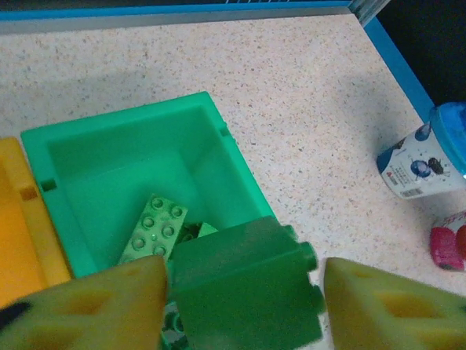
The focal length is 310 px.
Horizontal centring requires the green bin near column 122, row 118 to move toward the right.
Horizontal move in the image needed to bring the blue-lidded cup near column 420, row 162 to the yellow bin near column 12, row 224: left.
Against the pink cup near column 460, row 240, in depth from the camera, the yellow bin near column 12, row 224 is closer.
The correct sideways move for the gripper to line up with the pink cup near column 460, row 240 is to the right.
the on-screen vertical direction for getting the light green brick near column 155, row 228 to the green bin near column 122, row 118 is up
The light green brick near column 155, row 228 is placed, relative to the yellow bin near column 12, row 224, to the right in this shot.
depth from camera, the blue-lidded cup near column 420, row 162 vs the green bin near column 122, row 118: farther
